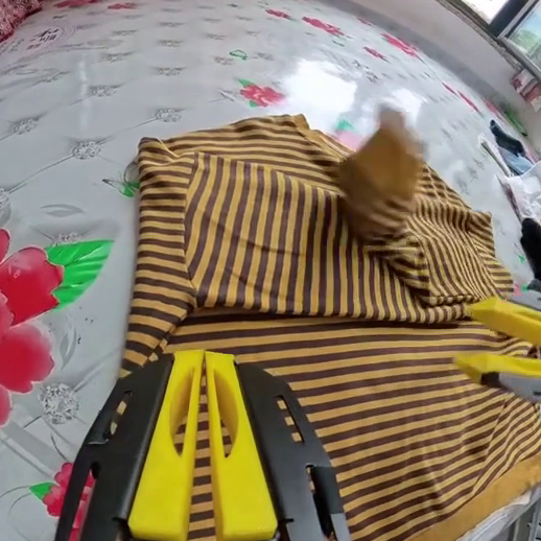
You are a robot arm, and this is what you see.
Give the 3D distance separating pixel column 368, row 378 and pixel column 153, row 309.
a. 67 millimeters b. 324 millimeters c. 113 millimeters d. 191 millimeters
Answer: d.
Pixel column 409, row 519 vs pixel column 19, row 496: how much deeper into the scene is the first?
a. 47 millimeters b. 82 millimeters c. 27 millimeters
Answer: b.
distance camera pixel column 204, row 480
a. 74 millimeters b. 343 millimeters c. 160 millimeters
Answer: c.
Depth estimate for pixel column 153, row 309, please.
a. 373 millimeters b. 53 millimeters c. 101 millimeters d. 194 millimeters
Answer: d.
What's the z-distance of pixel column 262, row 248 from the camera?
a. 260 millimeters b. 125 millimeters
Answer: a.
Which one is closer to the lens, pixel column 15, row 406 or pixel column 368, row 378, in this image?
a. pixel column 368, row 378 b. pixel column 15, row 406
Answer: b.
